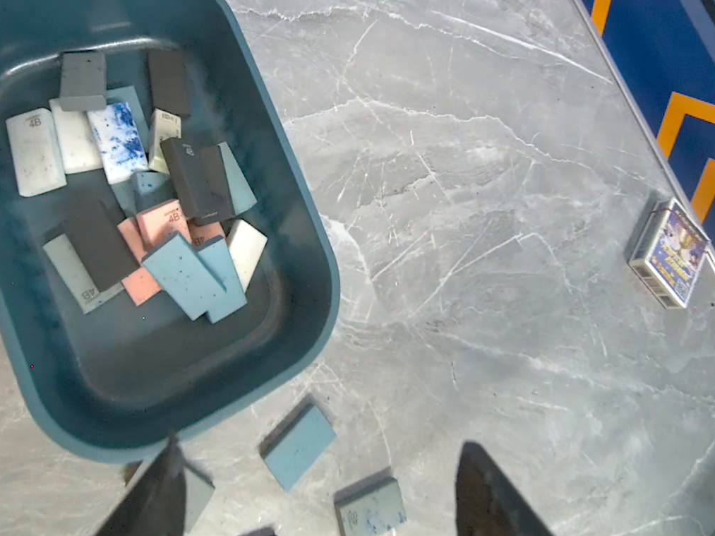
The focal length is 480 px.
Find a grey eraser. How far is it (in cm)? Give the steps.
Position in the image: (370, 513)
Edge pixels: (341, 528), (401, 498)
Size in pixels = sqrt((401 - 341)^2 + (528 - 498)^2) = 67 px
True size: about 4.4 cm
Depth = focal length * true size / size in pixels = 480 * 4.4 / 67 = 31.5 cm
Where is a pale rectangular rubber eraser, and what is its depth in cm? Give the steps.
Position in the image: (69, 122)
Edge pixels: (70, 111), (83, 171)
Size in pixels = sqrt((83 - 70)^2 + (171 - 111)^2) = 61 px
True size: about 3.7 cm
Depth = focal length * true size / size in pixels = 480 * 3.7 / 61 = 29.1 cm
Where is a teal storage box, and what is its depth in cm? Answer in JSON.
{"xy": [125, 375], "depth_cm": 28.0}
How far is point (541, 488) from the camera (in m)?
0.368
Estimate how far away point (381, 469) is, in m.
0.326
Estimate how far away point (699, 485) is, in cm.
42.8
